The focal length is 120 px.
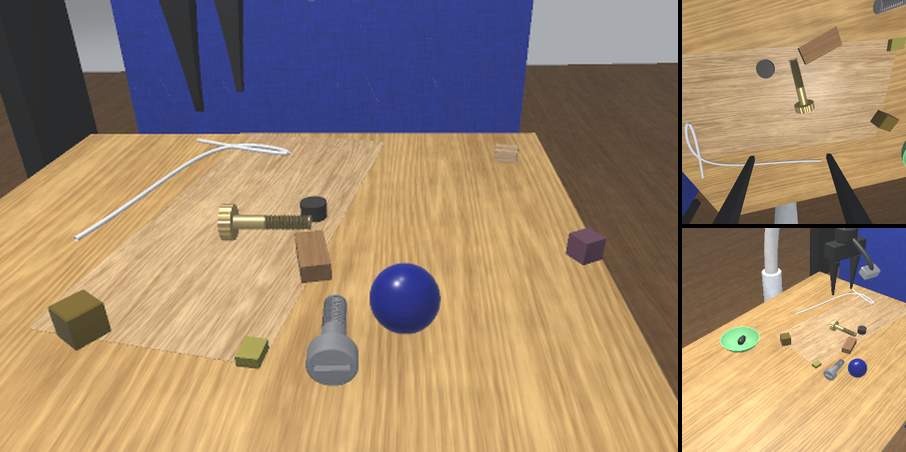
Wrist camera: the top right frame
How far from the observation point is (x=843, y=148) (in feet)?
1.036

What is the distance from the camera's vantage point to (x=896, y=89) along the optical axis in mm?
259

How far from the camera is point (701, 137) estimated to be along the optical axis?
0.271 m

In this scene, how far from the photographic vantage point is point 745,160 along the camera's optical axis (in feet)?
1.012

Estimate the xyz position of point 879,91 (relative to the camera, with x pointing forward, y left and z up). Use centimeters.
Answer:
(25.8, -18.1, 4.3)

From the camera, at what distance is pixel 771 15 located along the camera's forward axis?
0.192m

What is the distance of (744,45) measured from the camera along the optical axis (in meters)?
0.206

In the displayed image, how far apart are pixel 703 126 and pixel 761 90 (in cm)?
15.0

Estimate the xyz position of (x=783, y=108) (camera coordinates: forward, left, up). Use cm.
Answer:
(25.8, 2.2, 0.6)

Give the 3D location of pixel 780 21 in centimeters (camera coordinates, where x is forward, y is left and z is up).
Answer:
(19.7, 2.2, 14.3)

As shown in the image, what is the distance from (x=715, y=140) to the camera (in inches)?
10.89

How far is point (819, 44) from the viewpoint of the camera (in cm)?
19.8

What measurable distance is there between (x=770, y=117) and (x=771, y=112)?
0.013 m

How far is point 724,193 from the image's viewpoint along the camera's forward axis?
0.352m
